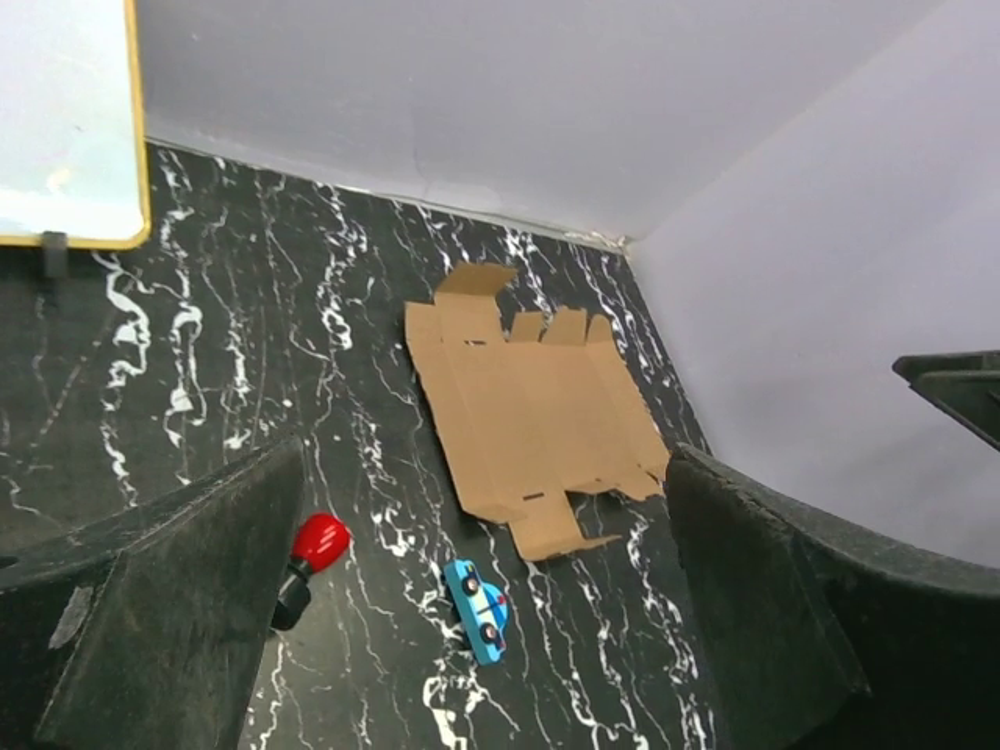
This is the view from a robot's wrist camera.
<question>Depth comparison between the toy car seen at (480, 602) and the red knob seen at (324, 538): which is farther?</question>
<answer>The farther one is the toy car.</answer>
